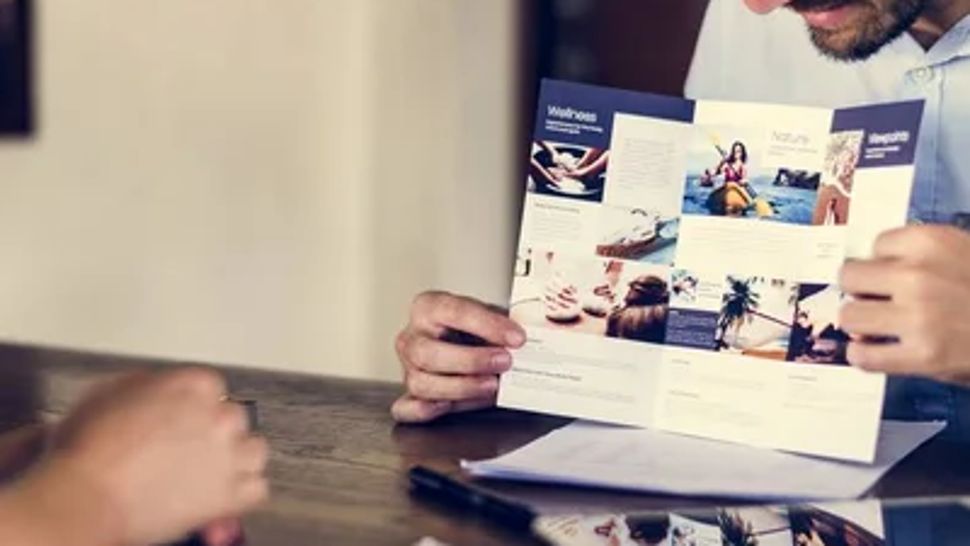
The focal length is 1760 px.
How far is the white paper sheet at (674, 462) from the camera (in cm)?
126.8
